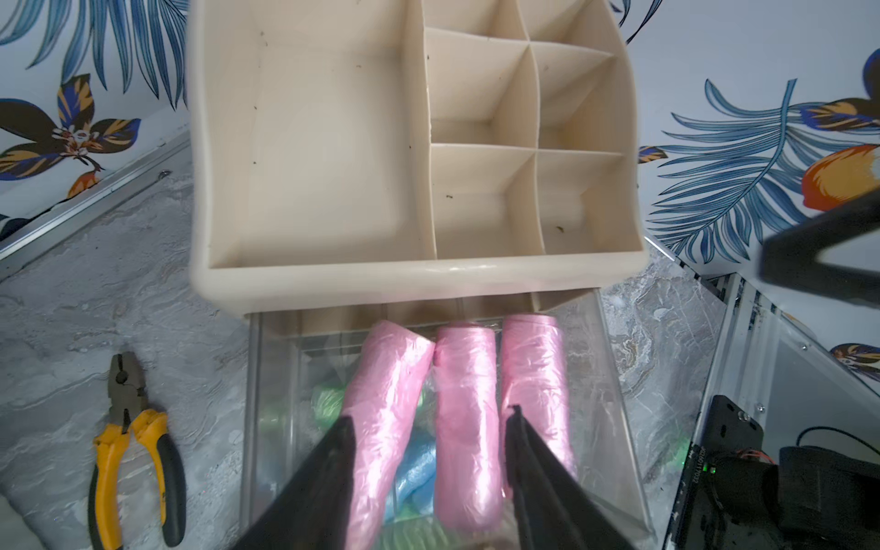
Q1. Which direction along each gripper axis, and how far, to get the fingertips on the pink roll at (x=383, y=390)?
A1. 1.0in left / 1.6in down / 2.1in forward.

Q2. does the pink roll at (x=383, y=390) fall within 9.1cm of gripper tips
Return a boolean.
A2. True

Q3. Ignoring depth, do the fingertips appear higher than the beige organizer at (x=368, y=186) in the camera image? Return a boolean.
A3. False.

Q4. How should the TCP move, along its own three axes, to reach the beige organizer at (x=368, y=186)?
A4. 1.3in left / 1.9in up / 3.8in forward.

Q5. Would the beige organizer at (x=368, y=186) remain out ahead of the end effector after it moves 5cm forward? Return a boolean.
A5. True

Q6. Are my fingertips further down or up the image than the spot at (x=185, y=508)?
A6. Up.

